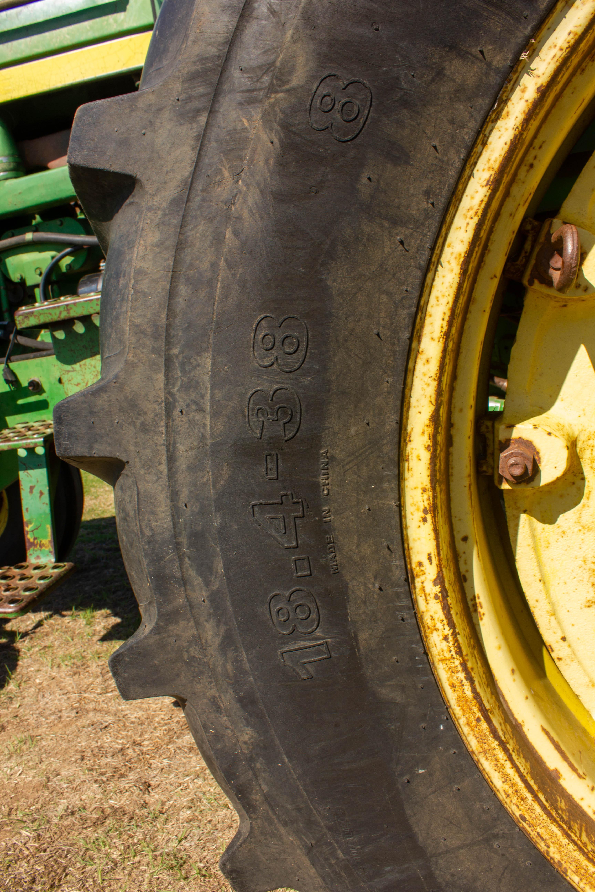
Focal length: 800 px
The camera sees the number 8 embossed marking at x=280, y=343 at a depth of 66cm.
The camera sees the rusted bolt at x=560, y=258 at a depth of 68cm.
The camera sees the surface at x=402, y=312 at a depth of 65cm.
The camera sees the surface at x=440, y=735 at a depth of 67cm.
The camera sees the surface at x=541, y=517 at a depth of 72cm.
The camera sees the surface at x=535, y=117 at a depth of 63cm.
